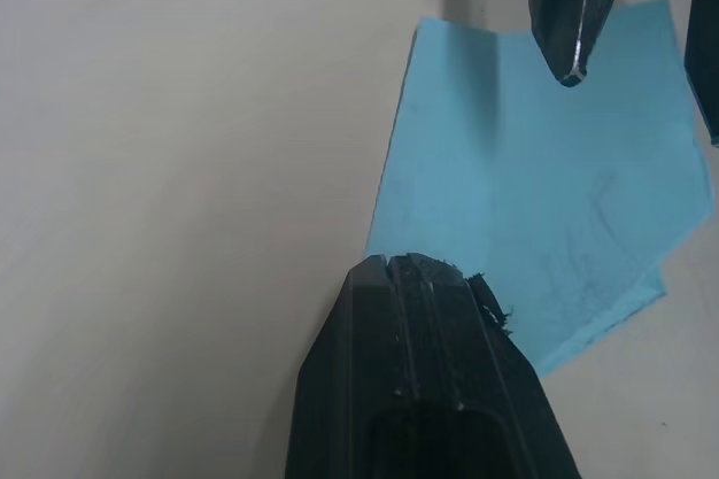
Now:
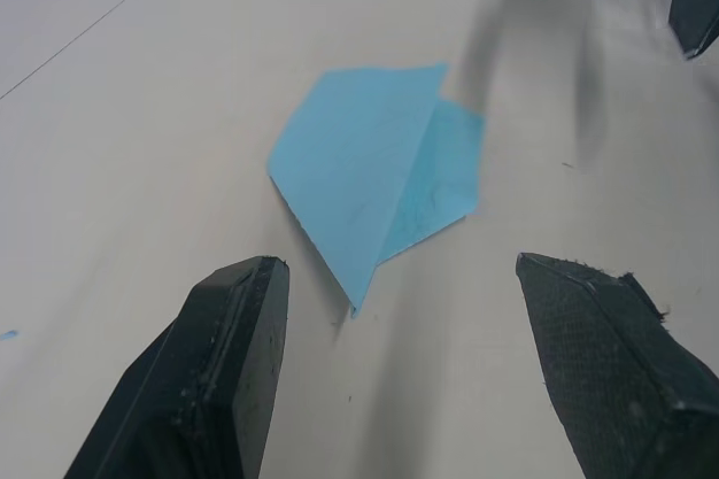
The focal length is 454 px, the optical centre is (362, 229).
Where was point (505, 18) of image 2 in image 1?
out of view
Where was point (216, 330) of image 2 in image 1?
on the gripper
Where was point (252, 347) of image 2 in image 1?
on the gripper
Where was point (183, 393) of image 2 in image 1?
on the gripper
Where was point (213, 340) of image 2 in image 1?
on the gripper
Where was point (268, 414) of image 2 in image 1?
on the gripper
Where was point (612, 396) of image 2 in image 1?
on the gripper
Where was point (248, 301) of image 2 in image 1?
on the gripper
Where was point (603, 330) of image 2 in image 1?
on the gripper
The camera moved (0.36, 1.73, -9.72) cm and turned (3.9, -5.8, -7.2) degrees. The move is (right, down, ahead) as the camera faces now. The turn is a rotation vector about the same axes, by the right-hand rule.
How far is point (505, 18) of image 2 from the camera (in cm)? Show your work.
Match in image 1: out of view, so can't triangulate
Estimated depth ≈ 28.3 cm
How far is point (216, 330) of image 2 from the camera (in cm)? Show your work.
Match in image 1: it moves with the camera, so can't triangulate
Estimated depth ≈ 6.4 cm
